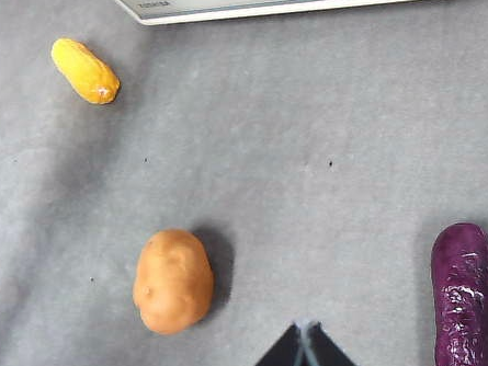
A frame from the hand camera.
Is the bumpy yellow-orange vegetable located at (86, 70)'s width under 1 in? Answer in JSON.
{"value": false}
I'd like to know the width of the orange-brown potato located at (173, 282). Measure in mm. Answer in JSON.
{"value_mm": 66}
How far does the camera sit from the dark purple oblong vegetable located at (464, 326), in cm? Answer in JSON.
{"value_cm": 31.0}
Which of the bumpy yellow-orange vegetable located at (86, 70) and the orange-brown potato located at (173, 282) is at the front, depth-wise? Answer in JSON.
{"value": "orange-brown potato"}
